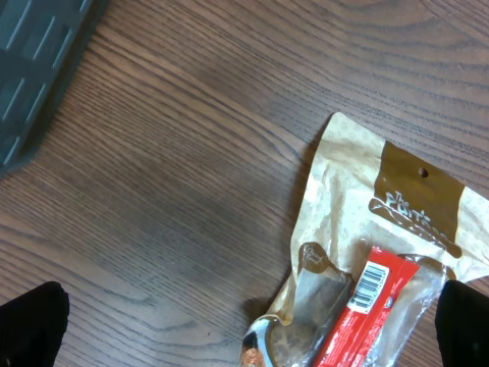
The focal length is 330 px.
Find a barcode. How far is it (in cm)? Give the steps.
Location: (375, 273)
Edge pixels: (358, 311), (379, 264)
Span in the image = sqrt((379 - 358)^2 + (311 - 264)^2) = 51 px
Physical span: about 3.2 cm
Distance from the camera = focal length * physical span / span in the image = 330 * 3.2 / 51 = 20.7 cm
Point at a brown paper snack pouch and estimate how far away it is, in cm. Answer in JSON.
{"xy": [383, 202], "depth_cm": 21.2}
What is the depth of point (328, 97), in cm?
24.1
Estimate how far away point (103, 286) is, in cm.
25.9
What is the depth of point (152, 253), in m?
0.255
